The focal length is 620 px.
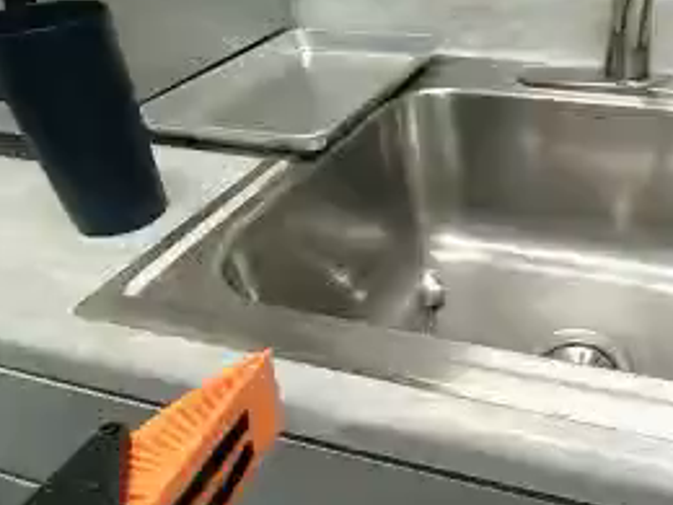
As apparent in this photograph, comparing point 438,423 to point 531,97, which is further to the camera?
point 531,97

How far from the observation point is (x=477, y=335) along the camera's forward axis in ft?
2.262

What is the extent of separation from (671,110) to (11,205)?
65.0 centimetres

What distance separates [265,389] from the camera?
193 mm

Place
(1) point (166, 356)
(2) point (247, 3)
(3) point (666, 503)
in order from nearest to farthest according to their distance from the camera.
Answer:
(3) point (666, 503)
(1) point (166, 356)
(2) point (247, 3)

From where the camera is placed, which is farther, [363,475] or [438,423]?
[363,475]

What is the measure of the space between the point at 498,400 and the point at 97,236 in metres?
0.369

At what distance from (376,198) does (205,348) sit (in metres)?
0.319

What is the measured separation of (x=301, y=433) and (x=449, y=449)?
0.314ft

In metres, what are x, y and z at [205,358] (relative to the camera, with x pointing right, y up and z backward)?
(-0.077, -0.066, -0.429)

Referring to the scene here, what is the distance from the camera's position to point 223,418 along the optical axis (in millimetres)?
164

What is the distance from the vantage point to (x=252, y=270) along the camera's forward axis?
558 mm

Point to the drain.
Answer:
(583, 348)

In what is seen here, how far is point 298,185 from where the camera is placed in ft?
1.998

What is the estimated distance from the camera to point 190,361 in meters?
0.431

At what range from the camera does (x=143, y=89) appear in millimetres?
726

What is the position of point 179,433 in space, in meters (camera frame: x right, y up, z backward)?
(-0.033, -0.041, -0.156)

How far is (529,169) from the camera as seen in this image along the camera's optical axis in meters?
0.733
